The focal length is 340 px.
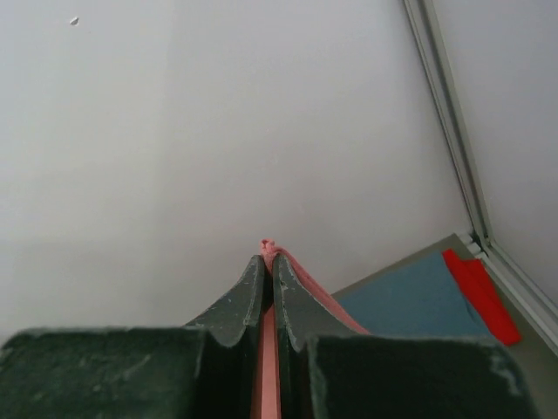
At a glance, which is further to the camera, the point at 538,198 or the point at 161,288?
the point at 161,288

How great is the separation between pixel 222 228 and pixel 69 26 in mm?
396

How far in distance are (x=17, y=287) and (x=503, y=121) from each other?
91.3 centimetres

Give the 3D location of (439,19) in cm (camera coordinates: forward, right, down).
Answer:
(46.5, 22.2, -26.6)

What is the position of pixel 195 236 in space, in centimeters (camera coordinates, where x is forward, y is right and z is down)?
(68.0, -16.5, 4.9)

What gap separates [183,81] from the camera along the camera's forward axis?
0.499 m

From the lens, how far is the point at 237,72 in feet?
1.652

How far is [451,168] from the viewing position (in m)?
0.666

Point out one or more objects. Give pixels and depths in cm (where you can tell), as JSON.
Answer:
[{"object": "pink cloth", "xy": [301, 271]}, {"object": "metal frame post", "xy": [449, 113], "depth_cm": 56.4}, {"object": "folded grey-blue shirt", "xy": [410, 301], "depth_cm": 67.3}]

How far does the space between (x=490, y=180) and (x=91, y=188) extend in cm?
69.3

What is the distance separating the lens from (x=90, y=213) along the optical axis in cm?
61.1

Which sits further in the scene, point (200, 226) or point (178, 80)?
point (200, 226)

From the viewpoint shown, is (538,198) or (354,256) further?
(354,256)

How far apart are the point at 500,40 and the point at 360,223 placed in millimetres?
413

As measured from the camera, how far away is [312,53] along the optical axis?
1.646ft

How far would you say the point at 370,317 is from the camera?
701 millimetres

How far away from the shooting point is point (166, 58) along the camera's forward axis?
47.8 centimetres

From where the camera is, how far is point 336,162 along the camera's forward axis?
62.1cm
